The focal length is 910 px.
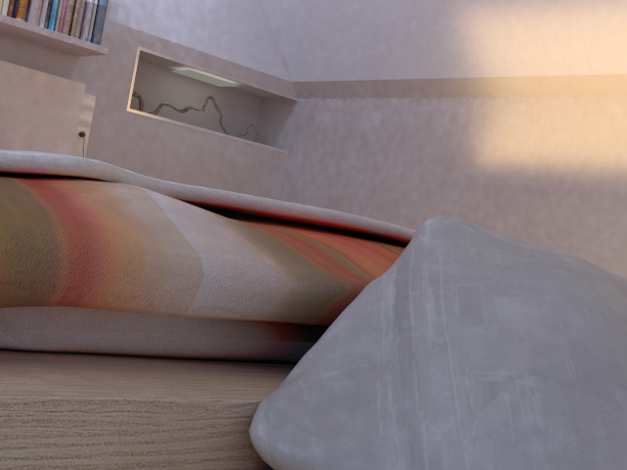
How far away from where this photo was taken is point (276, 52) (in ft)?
15.2

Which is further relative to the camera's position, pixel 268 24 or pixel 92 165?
pixel 268 24

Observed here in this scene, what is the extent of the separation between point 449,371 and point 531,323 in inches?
3.5

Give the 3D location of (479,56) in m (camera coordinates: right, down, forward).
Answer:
(0.69, -0.75, 3.82)

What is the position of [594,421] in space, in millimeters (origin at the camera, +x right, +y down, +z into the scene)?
(190, 126, 632)

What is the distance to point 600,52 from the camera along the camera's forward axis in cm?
344

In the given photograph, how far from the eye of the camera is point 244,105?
4909mm

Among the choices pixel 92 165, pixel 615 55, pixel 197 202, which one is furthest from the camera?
pixel 615 55

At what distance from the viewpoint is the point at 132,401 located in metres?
0.58

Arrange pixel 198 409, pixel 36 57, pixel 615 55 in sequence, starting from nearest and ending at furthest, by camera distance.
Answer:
pixel 198 409, pixel 615 55, pixel 36 57

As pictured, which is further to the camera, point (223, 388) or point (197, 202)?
point (197, 202)

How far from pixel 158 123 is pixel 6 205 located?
3610mm

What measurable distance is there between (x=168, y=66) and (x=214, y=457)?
399 centimetres

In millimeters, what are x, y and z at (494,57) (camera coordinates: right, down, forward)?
(743, -732, 3774)

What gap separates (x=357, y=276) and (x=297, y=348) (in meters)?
0.09

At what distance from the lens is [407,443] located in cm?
62

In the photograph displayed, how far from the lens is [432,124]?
4124mm

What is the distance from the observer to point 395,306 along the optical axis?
2.44 ft

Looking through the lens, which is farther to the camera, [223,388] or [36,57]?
[36,57]

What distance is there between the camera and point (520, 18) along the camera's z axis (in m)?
3.58

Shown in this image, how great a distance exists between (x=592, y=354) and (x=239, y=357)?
1.00 feet

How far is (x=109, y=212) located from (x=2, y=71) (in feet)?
10.1

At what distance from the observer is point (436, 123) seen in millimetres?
4109
